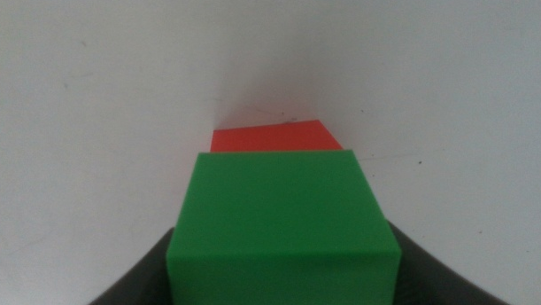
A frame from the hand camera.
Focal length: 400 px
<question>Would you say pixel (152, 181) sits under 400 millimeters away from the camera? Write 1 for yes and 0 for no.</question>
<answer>1</answer>
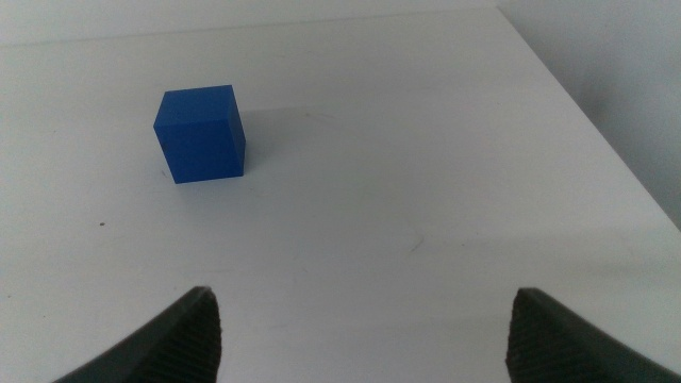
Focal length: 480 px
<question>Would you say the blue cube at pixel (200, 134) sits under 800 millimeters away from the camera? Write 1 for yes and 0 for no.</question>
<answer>1</answer>
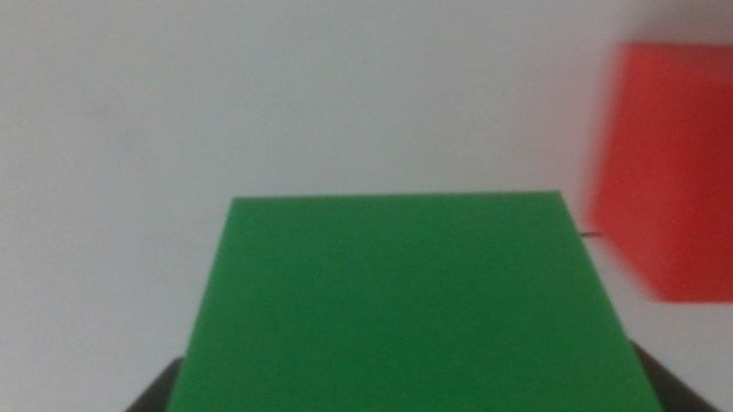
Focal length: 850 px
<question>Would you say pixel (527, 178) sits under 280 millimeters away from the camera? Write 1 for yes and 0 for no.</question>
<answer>1</answer>
